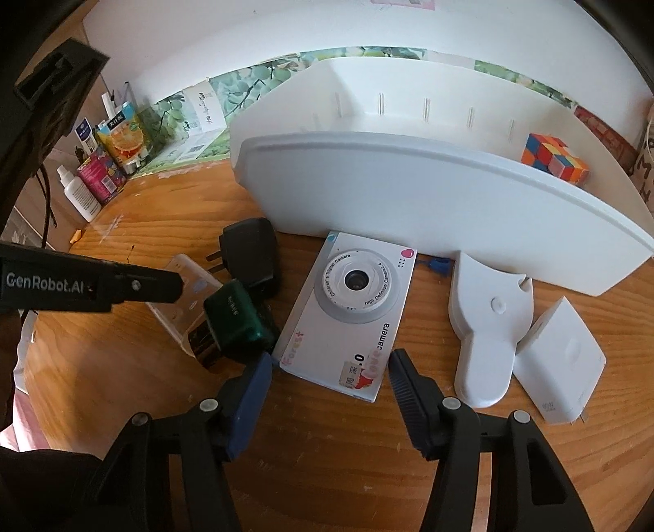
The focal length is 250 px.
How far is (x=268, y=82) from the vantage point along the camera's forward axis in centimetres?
25.6

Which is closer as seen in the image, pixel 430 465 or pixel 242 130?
pixel 430 465

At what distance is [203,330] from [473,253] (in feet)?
0.53

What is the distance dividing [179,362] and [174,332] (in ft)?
0.11

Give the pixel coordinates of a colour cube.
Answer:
[554, 161]

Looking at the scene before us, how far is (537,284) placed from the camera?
139 mm

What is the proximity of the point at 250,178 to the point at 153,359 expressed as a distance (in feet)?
0.48

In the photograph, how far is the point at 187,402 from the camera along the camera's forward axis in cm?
13.2

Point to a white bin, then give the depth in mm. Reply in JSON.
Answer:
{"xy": [428, 197], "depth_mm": 112}

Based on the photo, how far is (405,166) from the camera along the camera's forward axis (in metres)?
0.10

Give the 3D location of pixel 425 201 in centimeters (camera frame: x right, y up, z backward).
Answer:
(4.7, 4.4, -11.6)

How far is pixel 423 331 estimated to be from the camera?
138 millimetres

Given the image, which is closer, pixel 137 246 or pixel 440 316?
pixel 440 316

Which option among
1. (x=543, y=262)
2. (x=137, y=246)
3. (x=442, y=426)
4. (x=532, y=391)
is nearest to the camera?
(x=442, y=426)

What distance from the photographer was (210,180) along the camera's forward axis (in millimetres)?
250

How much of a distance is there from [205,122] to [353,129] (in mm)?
269

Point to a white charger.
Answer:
[560, 359]

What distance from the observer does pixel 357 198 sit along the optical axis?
0.421 feet

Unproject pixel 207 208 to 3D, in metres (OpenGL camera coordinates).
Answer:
(-0.124, 0.080, -0.222)

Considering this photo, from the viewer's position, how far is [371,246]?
0.487 feet
